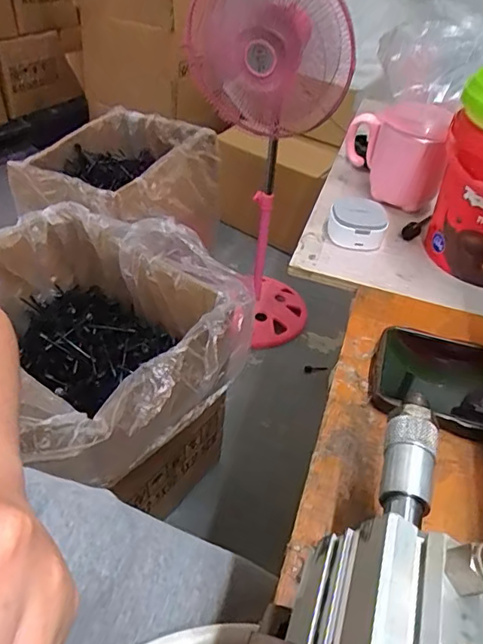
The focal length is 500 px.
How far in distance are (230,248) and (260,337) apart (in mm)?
478

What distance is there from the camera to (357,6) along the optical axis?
1390 mm

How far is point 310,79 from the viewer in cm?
117.0

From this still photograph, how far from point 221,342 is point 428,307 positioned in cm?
38.7

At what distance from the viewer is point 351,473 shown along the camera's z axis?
0.298m

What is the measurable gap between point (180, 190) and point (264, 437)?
0.642 meters

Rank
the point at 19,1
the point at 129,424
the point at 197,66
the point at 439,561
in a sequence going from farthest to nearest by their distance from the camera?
the point at 19,1
the point at 197,66
the point at 129,424
the point at 439,561

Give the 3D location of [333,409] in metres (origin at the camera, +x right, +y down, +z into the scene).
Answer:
(0.060, 0.058, 0.331)

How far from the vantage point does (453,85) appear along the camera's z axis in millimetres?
542

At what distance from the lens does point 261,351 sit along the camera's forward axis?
4.412ft

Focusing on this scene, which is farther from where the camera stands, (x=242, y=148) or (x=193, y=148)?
(x=242, y=148)

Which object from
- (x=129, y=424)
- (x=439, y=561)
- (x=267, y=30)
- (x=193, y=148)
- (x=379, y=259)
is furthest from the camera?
(x=193, y=148)

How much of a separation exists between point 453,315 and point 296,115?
794mm

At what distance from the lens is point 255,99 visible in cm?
106.6

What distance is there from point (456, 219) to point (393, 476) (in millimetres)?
282

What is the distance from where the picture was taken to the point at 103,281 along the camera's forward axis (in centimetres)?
98.9

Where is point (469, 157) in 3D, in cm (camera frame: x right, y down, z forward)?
(17.7, -12.8, 38.9)

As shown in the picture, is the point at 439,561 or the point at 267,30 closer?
the point at 439,561

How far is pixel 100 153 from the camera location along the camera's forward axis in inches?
51.34

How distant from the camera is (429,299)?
1.408 feet

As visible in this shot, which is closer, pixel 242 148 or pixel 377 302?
pixel 377 302

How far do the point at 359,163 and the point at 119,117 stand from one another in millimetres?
1059

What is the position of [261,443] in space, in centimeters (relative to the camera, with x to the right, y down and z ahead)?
(4.3, 26.9, 110.8)
